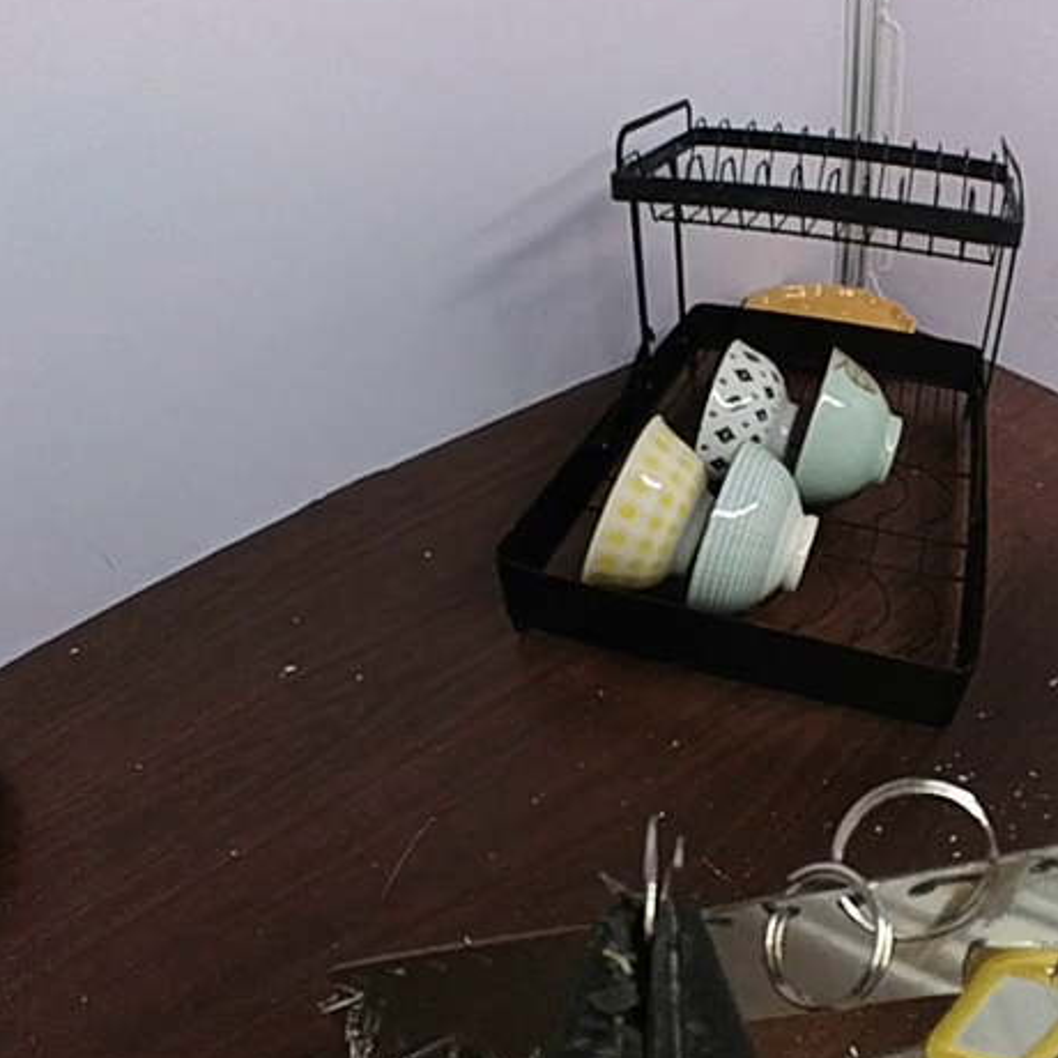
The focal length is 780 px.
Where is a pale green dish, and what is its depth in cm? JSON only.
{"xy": [854, 435], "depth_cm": 50.4}
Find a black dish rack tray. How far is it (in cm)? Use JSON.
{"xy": [946, 212], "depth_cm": 40.3}
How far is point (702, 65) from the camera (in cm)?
65.8
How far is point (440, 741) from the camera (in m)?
0.439
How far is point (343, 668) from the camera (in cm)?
48.6
